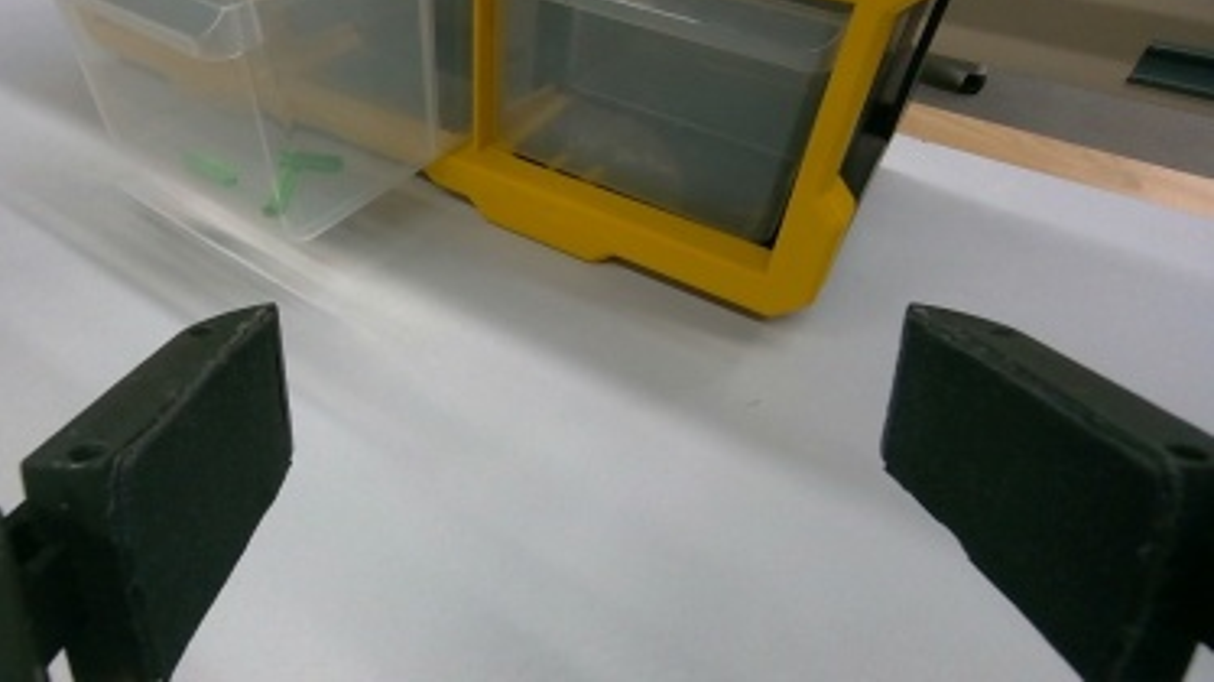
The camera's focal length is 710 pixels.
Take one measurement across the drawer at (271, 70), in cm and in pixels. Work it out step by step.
True size ≈ 13.8 cm
Edge pixels: (83, 67), (469, 75)
Size in pixels = √((469 - 83)² + (75 - 67)²) = 386 px
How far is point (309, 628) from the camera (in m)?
0.160
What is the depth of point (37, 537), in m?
0.060
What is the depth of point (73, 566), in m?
0.061
